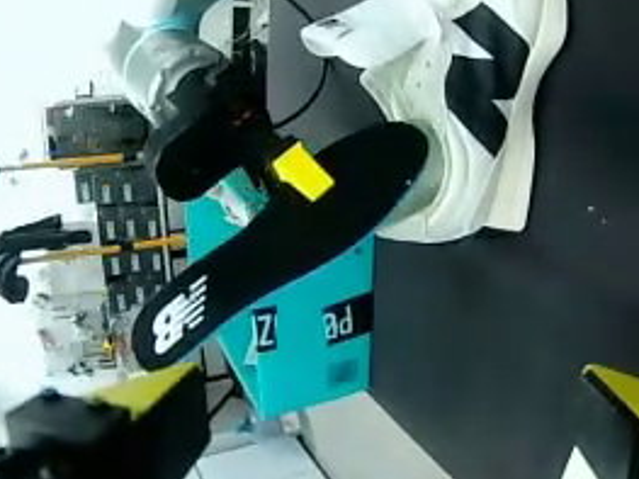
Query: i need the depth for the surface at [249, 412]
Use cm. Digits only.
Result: 351
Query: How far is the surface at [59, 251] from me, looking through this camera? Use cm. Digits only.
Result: 258
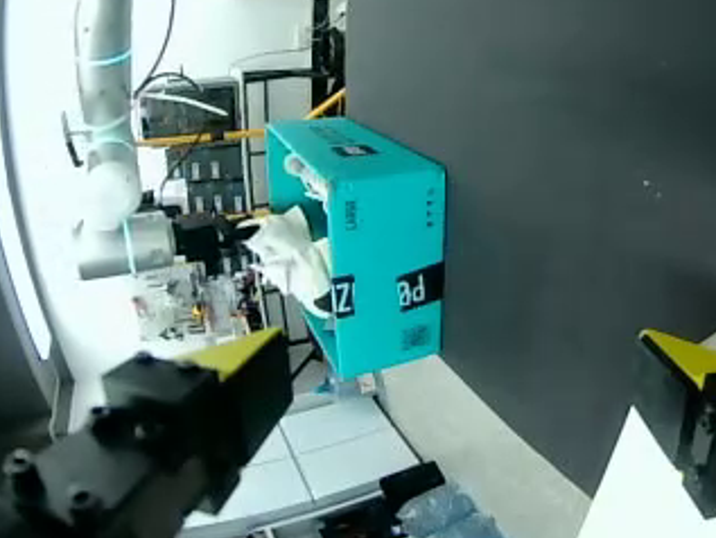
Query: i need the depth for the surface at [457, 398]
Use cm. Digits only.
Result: 240
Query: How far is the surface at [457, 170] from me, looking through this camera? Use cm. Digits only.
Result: 56
